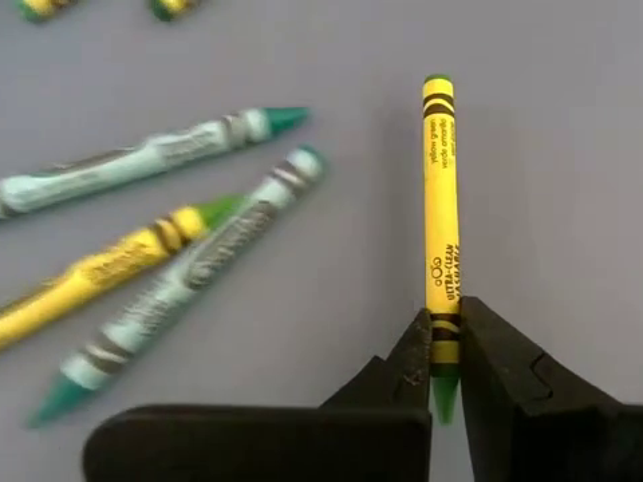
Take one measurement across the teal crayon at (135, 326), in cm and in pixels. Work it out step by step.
Actual span ≈ 9.3 cm
Opposite edges: (30, 425), (319, 156)
Span in the image = √((319 − 30)² + (425 − 156)²) = 395 px
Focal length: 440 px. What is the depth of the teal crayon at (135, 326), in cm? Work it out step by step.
Depth = focal length × actual span ÷ span in the image = 440 × 9.3 ÷ 395 = 10.4 cm
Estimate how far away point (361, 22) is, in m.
0.139
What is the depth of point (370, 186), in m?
0.124
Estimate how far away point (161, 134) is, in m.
0.115
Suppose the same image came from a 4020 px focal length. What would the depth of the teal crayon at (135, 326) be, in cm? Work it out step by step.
Depth = focal length × actual span ÷ span in the image = 4020 × 9.3 ÷ 395 = 94.6 cm
